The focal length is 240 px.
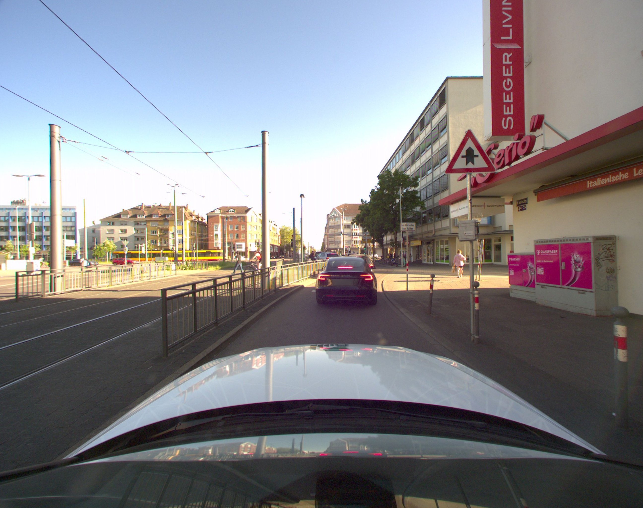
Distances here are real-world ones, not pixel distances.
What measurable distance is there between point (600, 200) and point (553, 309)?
2673mm

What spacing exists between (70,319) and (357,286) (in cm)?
679

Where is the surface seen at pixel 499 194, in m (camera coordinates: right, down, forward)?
(5.79, -1.90, 8.03)

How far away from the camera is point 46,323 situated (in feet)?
16.9

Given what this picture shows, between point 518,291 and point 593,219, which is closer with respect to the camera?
point 593,219

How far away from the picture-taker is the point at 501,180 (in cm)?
638

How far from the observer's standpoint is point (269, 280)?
8.26 metres

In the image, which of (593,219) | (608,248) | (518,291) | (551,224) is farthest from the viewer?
(518,291)

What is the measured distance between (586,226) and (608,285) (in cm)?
145

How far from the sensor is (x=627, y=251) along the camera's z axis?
16.4 feet

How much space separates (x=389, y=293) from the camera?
9041 millimetres

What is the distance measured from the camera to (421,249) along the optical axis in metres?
32.8

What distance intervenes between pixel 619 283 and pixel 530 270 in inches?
70.7

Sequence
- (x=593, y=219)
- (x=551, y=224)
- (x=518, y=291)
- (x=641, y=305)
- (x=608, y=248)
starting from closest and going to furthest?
(x=641, y=305)
(x=608, y=248)
(x=593, y=219)
(x=551, y=224)
(x=518, y=291)

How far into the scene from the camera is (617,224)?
17.0ft

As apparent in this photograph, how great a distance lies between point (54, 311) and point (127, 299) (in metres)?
1.67

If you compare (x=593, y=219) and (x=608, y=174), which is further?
(x=593, y=219)

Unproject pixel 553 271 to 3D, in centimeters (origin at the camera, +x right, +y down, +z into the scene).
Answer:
(575, 47, 608)

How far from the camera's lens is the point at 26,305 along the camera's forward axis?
23.9 feet

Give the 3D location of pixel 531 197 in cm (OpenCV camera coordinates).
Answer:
(620, -163, 725)

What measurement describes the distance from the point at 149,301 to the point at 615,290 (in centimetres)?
1215

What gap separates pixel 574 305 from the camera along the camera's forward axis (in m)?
5.58

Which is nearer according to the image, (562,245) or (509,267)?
(562,245)
